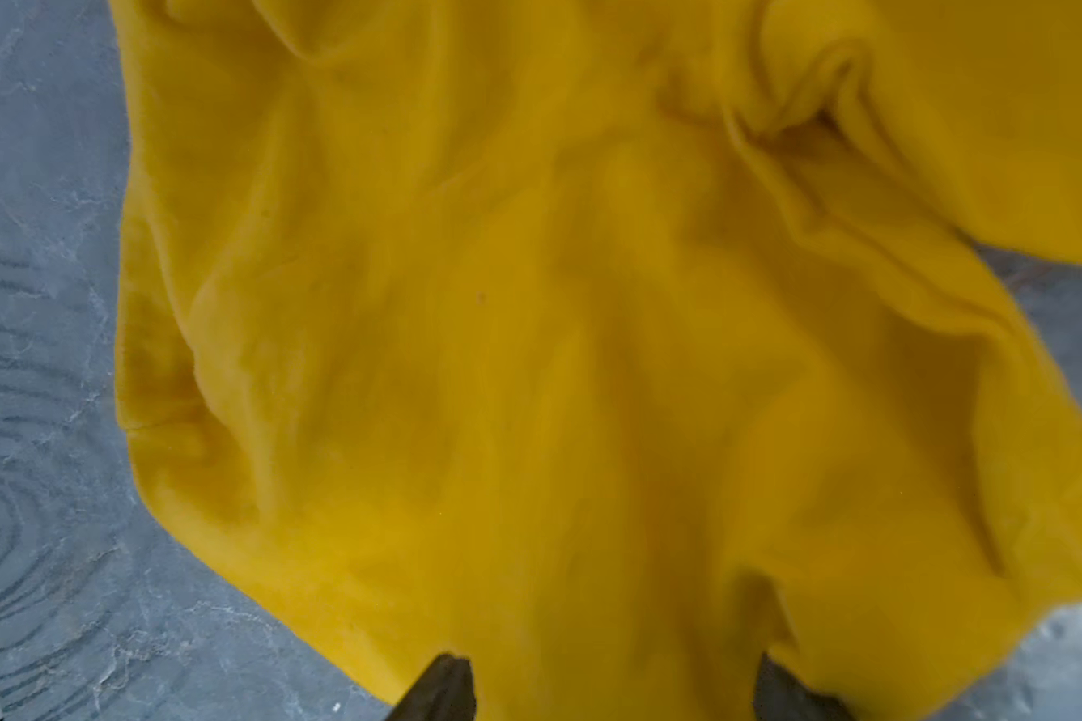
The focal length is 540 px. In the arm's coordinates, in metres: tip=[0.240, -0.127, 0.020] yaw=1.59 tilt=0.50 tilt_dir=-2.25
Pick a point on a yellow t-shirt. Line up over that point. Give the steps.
Yellow t-shirt: at (594, 391)
Going straight down, the gripper lands at: (627, 650)
Gap right in the picture ≈ -0.008 m
Gap up in the picture ≈ 0.044 m
Picture right, in the arm's axes = (cos(yaw), sin(yaw)) = (cos(1.59), sin(1.59)) = (-0.019, 1.000)
Picture up, in the arm's axes = (-sin(yaw), cos(yaw)) = (-1.000, -0.019)
Move = gap right × picture right + gap up × picture up = -0.008 × (-0.019, 1.000) + 0.044 × (-1.000, -0.019) = (-0.044, -0.009) m
Target = tip + move = (0.240, -0.127) + (-0.044, -0.009) = (0.196, -0.136) m
Distance to move = √((-0.044)² + (-0.009)²) = 0.045 m
Lined up before the move (within 0.02 m)? 0.045 ≥ 0.02, so no
